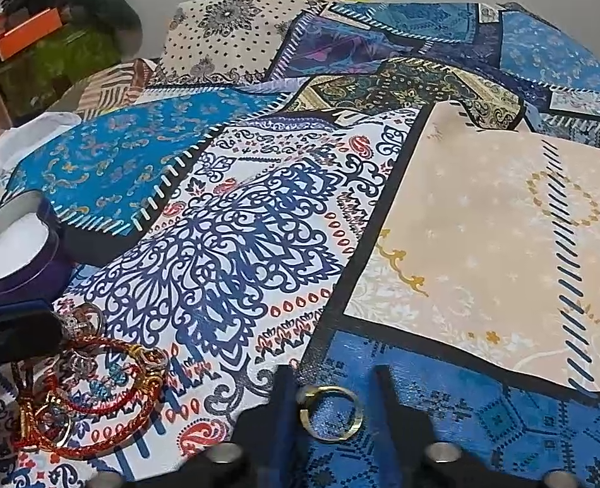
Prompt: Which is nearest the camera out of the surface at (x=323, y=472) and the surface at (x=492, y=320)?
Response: the surface at (x=323, y=472)

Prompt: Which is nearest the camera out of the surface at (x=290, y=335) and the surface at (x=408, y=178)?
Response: the surface at (x=290, y=335)

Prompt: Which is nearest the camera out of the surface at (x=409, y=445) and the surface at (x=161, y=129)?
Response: the surface at (x=409, y=445)

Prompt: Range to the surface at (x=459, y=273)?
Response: approx. 6.4 inches

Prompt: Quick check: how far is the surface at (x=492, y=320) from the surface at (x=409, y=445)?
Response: approx. 3.4 inches

